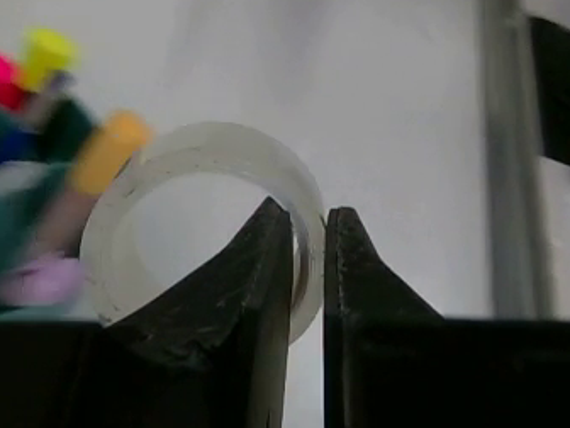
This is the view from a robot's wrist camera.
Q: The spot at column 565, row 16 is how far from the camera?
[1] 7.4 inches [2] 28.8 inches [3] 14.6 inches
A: 2
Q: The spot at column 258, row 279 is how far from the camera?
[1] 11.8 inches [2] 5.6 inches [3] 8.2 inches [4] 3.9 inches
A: 4
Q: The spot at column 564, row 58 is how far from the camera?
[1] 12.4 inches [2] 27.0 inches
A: 2
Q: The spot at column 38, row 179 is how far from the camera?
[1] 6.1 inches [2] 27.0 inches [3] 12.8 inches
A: 3
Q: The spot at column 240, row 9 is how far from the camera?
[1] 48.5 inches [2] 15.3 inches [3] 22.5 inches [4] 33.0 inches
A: 3
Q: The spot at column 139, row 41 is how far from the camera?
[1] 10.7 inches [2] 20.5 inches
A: 2
